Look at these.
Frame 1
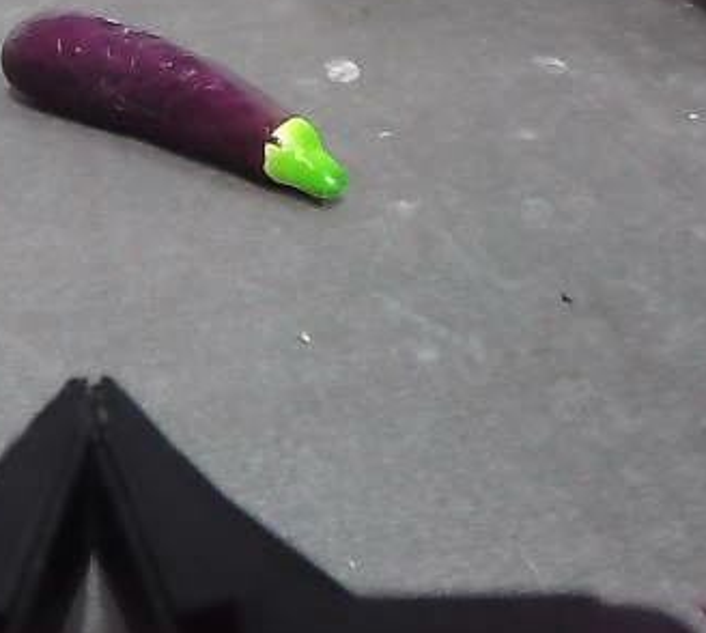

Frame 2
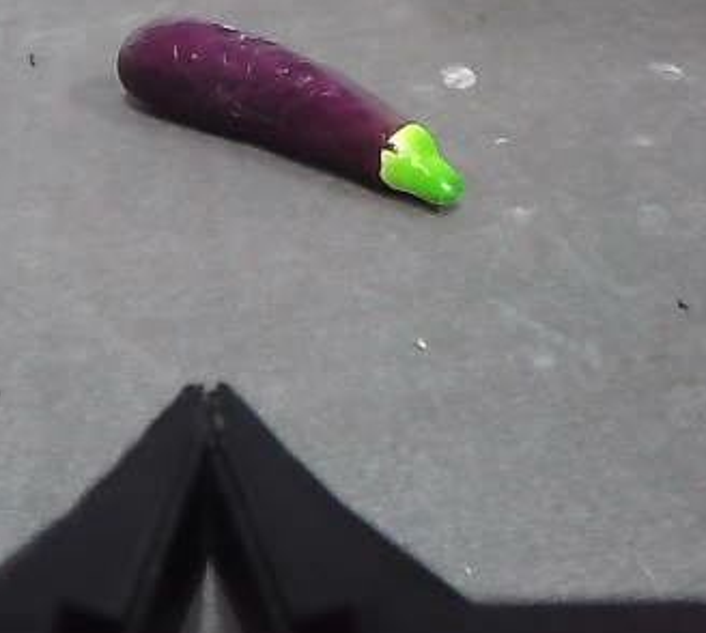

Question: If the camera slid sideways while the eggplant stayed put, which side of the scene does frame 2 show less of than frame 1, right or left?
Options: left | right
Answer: right

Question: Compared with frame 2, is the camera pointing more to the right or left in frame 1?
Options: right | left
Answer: right

